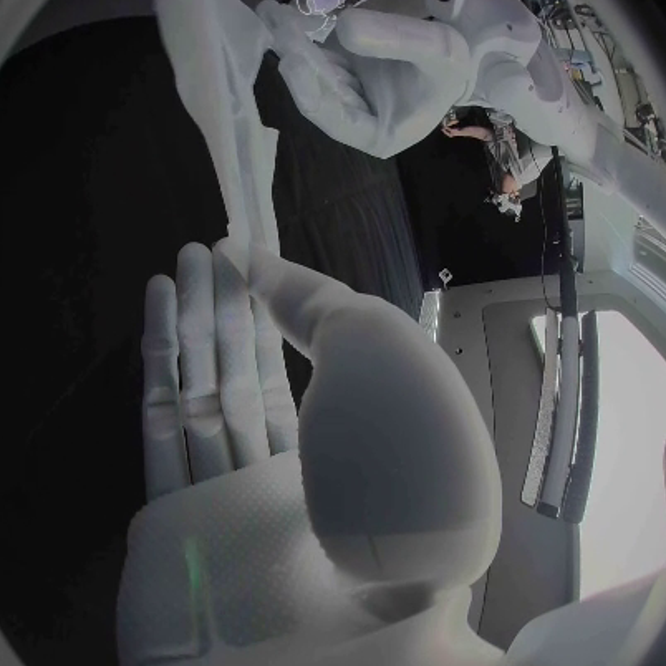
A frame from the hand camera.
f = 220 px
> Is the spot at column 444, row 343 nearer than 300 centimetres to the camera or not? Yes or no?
Yes.
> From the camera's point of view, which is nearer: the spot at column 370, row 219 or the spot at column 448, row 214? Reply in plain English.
Of the spot at column 448, row 214 and the spot at column 370, row 219, the one nearer the lens is the spot at column 370, row 219.
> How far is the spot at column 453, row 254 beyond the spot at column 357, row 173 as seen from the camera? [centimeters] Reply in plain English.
How much farther the spot at column 453, row 254 is than the spot at column 357, row 173 from the camera: 121 centimetres.
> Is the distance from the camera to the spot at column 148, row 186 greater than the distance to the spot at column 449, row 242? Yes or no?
No.
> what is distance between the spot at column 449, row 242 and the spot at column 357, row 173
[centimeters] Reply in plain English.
A straight line from the spot at column 449, row 242 to the spot at column 357, row 173 would be 171 centimetres long.
